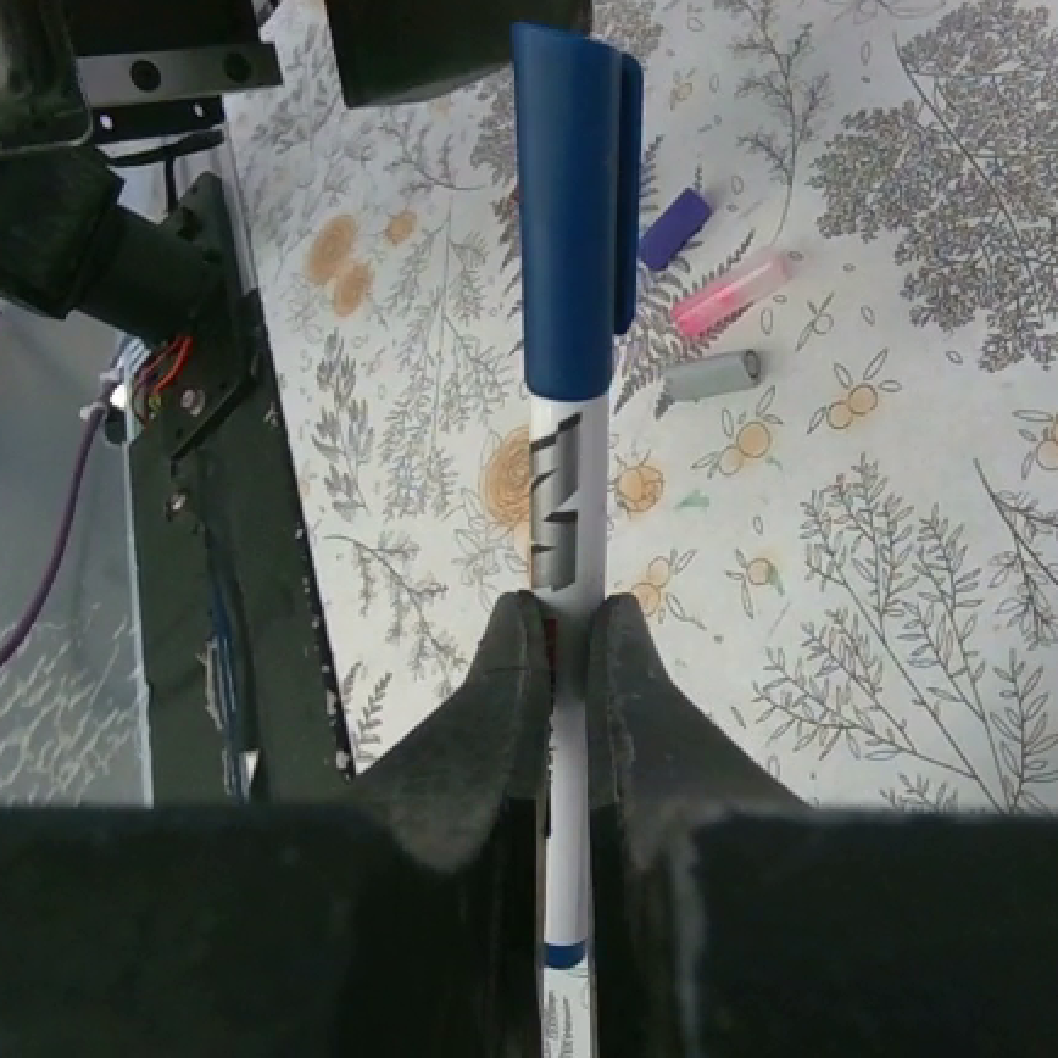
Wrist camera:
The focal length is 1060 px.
the blue cap at (578, 84) span ... 40 millimeters
